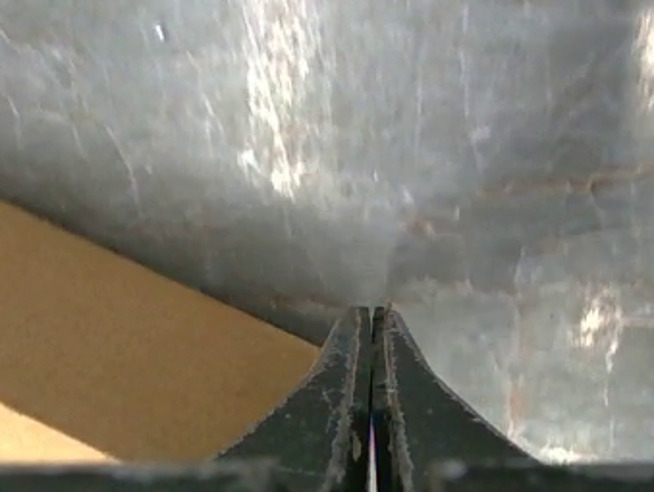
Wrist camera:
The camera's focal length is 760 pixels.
### How much distance separates the camera from point (x=622, y=257)? A rough figure will do.
14cm

### Straight-line distance, point (x=465, y=321) to point (x=70, y=255)? A rough figure will do.
9cm

### Which is farther out, point (x=346, y=344) or point (x=465, y=321)?
point (x=465, y=321)

### Depth check: is point (x=157, y=128) in front of point (x=404, y=43) from the camera's point of view? True or false?
false

### Estimate the distance between the camera and point (x=70, y=255). A rough figure will do.
17cm

### I'd like the distance from the camera to point (x=346, y=348). A rough figure will do.
12cm

### Give an estimate of the distance between point (x=622, y=257) and point (x=346, y=348). A rough figure will do.
6cm

### what's the real distance point (x=404, y=43) to point (x=346, y=344)
A rough figure will do.
6cm

